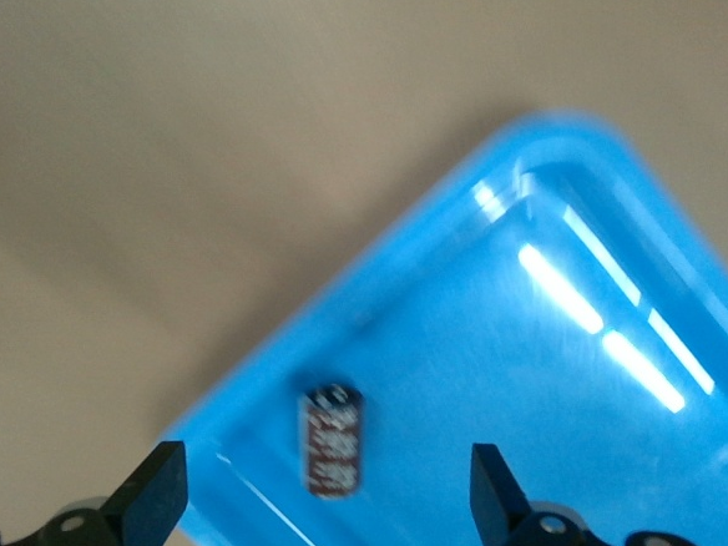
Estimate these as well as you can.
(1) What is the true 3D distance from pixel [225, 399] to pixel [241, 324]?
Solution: about 0.041 metres
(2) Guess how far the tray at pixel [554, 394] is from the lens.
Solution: about 0.232 metres
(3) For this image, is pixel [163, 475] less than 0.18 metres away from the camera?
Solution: yes
